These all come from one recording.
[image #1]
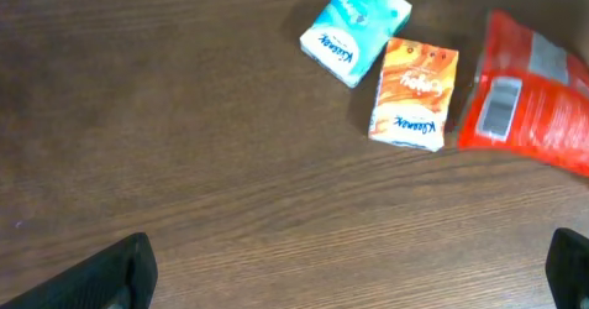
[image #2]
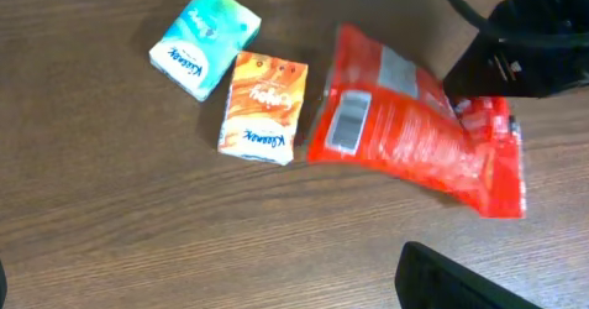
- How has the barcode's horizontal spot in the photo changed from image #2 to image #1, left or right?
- right
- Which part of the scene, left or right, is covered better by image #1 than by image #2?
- left
